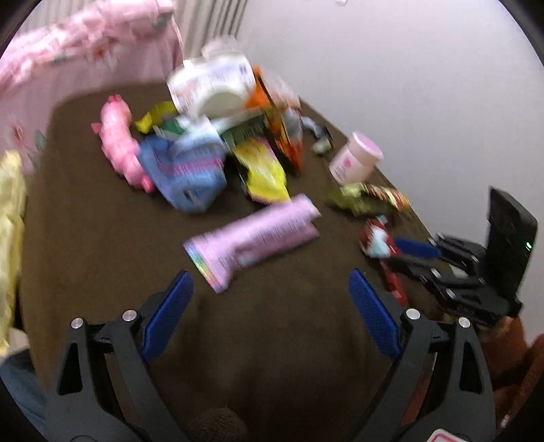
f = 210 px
**From the camera, how far is the spot at pixel <375, 275>?
A: 57.5 in
B: 29.4 in
C: 15.1 in
D: 7.7 in**
D

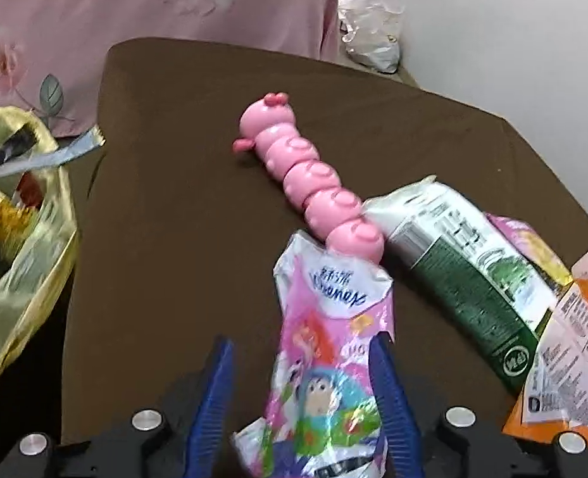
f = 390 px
**From the camera, how far is the spot at pixel <478, 385>?
A: 3.3 in
B: 7.2 in**
B

